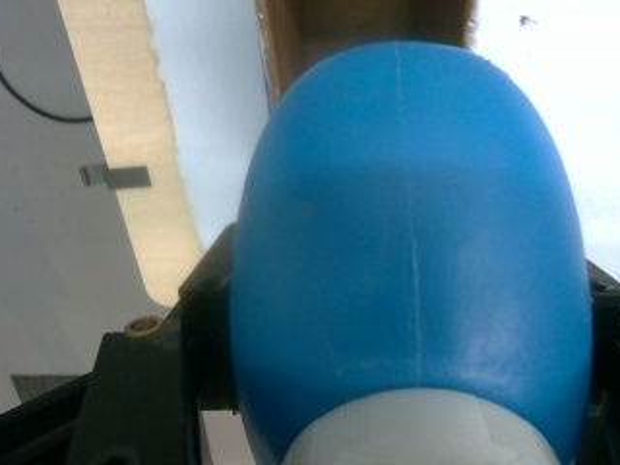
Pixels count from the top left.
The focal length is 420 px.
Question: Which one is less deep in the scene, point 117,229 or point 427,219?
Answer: point 427,219

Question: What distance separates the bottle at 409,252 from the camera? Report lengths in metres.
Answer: 0.063

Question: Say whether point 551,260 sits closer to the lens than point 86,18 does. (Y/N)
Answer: Y

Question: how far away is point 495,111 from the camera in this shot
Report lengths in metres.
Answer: 0.073

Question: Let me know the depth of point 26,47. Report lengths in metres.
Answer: 0.976

